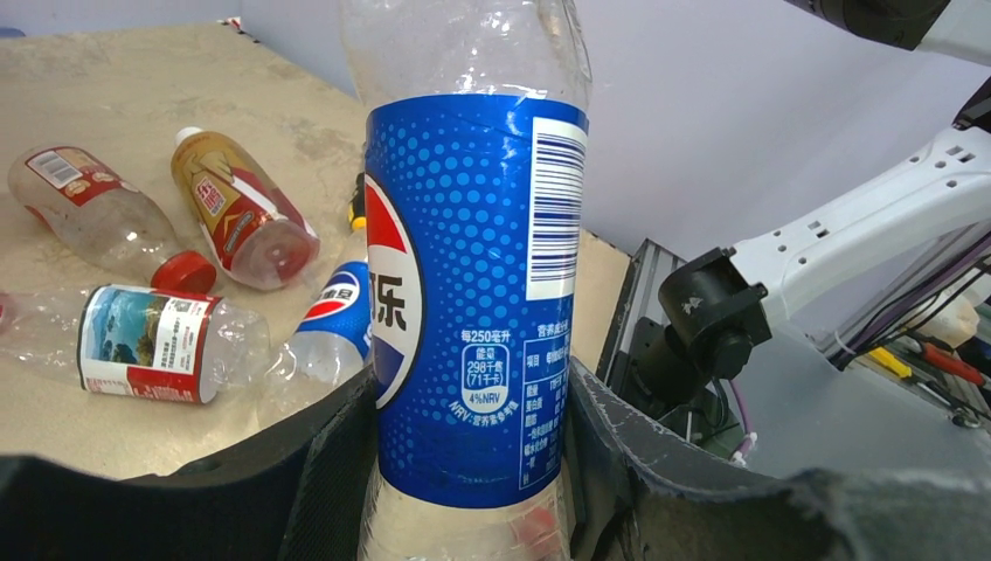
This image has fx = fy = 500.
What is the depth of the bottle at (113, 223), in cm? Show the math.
Physical span ≈ 6.0 cm
Edges: (86, 260), (138, 191)
Span in pixels = √((138 − 86)² + (260 − 191)²) = 86 px
Depth = focal length × physical span / span in pixels = 500 × 6.0 / 86 = 34.9 cm
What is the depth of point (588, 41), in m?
0.63
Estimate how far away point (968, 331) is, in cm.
83.7
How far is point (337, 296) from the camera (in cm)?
36.1
